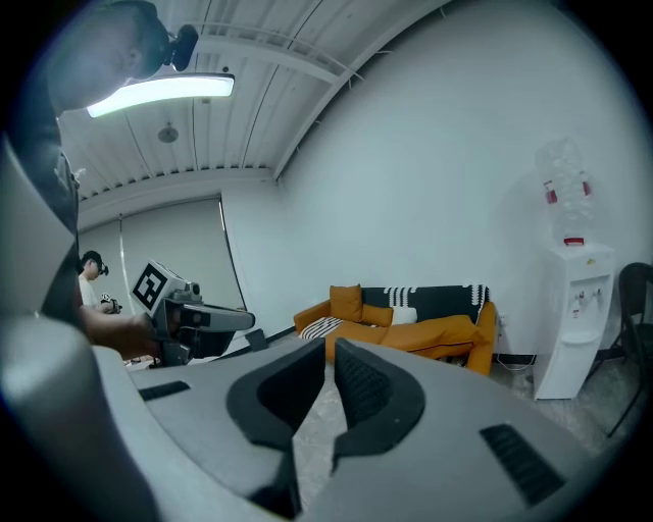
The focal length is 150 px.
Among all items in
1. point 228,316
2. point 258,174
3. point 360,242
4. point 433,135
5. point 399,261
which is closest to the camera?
point 228,316

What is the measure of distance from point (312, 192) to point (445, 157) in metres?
1.594

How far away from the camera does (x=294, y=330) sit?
2442 mm

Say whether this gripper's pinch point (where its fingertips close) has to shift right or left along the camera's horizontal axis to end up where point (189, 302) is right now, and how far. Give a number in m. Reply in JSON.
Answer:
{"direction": "left", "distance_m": 0.235}

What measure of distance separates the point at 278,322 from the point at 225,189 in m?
2.343

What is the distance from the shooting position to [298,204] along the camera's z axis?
91.43 inches

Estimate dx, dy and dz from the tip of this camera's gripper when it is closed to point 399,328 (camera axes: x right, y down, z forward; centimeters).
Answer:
(42.3, 34.9, 71.9)

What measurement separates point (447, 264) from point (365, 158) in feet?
3.750

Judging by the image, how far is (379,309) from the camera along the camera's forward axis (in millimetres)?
1340

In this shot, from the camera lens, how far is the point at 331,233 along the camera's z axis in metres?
1.862

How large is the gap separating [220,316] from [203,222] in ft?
8.806

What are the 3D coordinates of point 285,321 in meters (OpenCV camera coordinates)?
(-0.726, 0.993, 2.378)

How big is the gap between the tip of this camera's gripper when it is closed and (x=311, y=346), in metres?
0.015

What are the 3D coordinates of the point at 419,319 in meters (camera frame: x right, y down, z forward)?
(0.702, 0.454, 1.053)

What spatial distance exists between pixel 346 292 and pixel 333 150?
5.233ft

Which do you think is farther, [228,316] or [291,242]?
[291,242]

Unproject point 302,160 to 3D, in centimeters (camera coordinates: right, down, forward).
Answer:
(-39.9, -149.7, 202.6)

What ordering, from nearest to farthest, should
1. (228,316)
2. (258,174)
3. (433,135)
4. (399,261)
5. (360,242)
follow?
1. (228,316)
2. (433,135)
3. (399,261)
4. (360,242)
5. (258,174)

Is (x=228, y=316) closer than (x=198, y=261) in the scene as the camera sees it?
Yes

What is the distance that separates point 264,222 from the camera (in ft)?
7.922

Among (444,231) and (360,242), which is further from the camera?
(360,242)

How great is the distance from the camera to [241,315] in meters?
0.211

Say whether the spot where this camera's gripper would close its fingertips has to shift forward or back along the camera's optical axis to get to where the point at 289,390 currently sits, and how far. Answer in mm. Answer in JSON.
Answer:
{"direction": "back", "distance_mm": 46}

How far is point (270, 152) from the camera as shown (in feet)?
6.910

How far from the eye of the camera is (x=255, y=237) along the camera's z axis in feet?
7.546

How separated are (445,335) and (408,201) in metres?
0.952

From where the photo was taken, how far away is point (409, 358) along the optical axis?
0.067m
